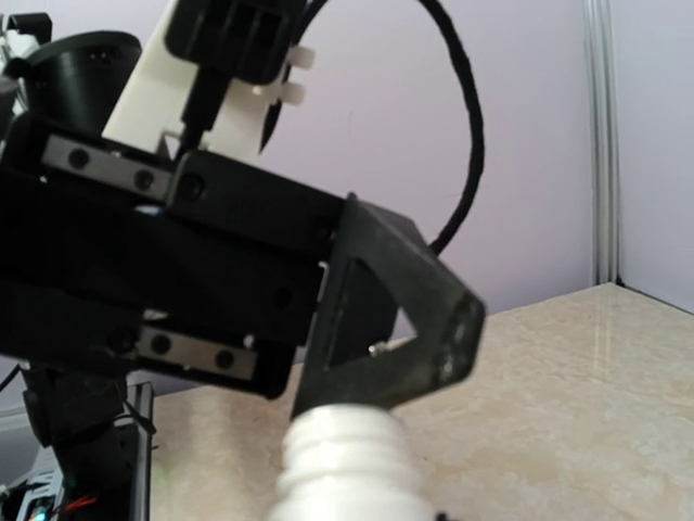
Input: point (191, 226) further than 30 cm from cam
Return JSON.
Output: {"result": false}
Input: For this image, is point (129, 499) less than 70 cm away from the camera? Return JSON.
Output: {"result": true}
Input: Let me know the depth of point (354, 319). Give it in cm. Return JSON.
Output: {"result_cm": 15.0}
